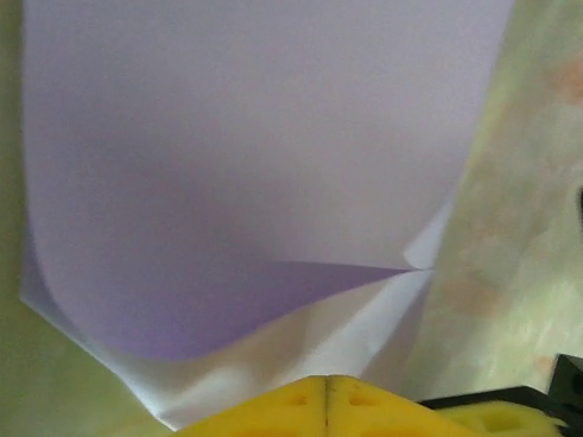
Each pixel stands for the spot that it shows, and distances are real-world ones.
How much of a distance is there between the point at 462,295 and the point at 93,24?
0.14m

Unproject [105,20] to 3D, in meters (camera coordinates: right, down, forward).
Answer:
(-0.023, -0.025, 0.060)

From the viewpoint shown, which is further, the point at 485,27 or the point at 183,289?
the point at 485,27

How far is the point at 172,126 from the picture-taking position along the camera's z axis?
0.07 meters

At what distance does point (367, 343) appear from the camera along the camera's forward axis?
0.12 m

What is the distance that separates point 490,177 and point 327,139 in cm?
7.9

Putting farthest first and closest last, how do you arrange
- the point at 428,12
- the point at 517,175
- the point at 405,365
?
the point at 517,175 → the point at 405,365 → the point at 428,12

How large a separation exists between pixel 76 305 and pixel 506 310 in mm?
173

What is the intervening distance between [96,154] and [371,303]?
7.6 cm

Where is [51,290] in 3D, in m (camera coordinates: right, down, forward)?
(-0.032, 0.010, 0.064)

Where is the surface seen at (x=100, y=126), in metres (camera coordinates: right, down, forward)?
(-0.025, -0.012, 0.063)

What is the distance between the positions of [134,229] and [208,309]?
0.02 m

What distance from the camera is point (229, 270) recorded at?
84mm

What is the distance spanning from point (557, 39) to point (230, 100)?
0.14 m

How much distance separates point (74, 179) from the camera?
0.205 ft

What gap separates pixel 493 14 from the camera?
4.88 inches

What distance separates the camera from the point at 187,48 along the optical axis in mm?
68

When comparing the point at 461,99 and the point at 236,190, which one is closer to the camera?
the point at 236,190

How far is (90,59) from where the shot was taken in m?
0.06

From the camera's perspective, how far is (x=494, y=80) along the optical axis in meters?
0.13

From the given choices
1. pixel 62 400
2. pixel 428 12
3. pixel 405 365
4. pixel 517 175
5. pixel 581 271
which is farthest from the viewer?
pixel 581 271

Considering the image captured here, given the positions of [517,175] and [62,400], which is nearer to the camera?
[62,400]

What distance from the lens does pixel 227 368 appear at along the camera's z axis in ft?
0.29
